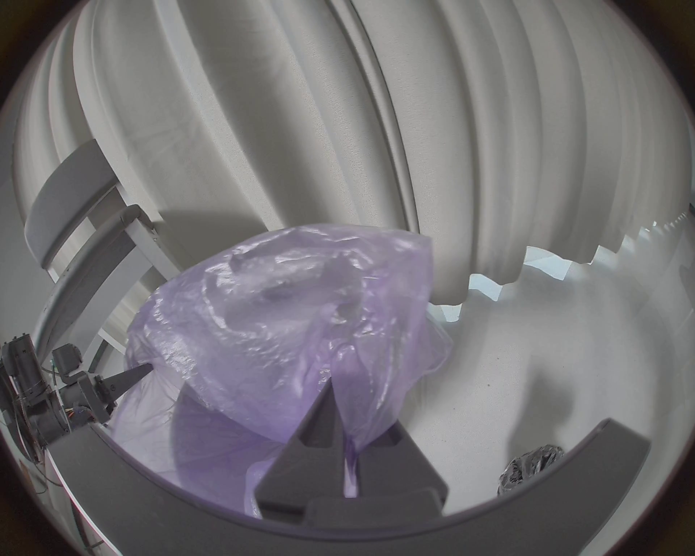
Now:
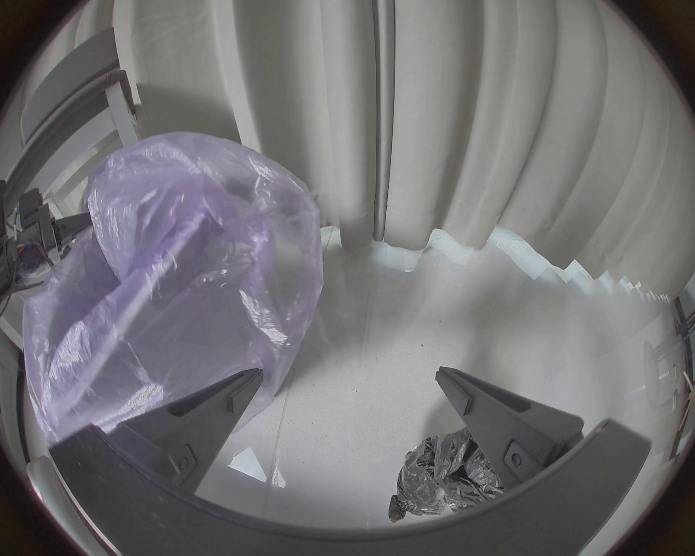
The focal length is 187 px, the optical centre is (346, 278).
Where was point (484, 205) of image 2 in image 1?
[509, 242]
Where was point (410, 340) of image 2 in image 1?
[478, 384]
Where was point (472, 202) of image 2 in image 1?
[497, 243]
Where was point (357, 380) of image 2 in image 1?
[443, 431]
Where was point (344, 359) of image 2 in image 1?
[427, 417]
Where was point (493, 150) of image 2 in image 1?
[505, 195]
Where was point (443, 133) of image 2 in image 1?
[465, 206]
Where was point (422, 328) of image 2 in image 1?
[485, 371]
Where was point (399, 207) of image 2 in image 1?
[438, 273]
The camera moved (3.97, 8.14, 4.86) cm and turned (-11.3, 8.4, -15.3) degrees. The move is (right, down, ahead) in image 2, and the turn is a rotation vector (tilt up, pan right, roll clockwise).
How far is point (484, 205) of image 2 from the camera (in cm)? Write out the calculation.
Match in image 1: (509, 242)
Lens distortion: too large to triangulate
Depth by eye ≈ 27.2 cm
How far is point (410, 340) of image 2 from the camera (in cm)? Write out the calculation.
Match in image 1: (478, 384)
Lens distortion: too large to triangulate
Depth by eye ≈ 27.1 cm
